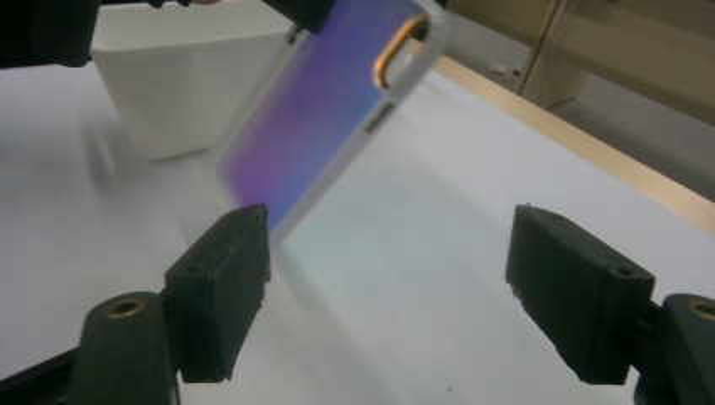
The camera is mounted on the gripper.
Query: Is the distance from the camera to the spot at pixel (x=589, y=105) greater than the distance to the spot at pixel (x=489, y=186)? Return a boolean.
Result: True
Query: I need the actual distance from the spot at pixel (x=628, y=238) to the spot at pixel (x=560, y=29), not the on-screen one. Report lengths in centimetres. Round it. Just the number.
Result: 150
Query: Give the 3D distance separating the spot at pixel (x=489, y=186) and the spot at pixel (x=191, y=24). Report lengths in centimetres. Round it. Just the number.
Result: 31
